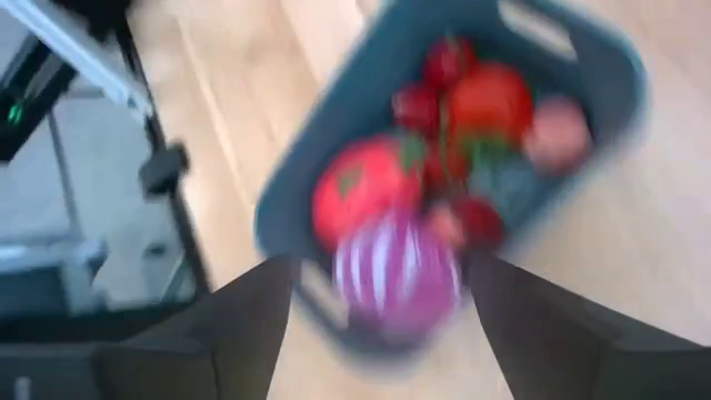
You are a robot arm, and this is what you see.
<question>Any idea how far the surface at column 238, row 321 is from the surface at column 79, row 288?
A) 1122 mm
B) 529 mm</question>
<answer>A) 1122 mm</answer>
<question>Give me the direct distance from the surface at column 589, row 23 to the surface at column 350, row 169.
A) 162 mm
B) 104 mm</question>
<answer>B) 104 mm</answer>
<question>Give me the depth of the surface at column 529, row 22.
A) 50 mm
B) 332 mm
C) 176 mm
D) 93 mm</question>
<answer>C) 176 mm</answer>
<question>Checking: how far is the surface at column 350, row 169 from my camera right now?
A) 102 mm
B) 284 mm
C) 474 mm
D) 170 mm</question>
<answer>D) 170 mm</answer>
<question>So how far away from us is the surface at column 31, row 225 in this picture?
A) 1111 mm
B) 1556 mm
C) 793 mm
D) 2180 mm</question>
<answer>D) 2180 mm</answer>
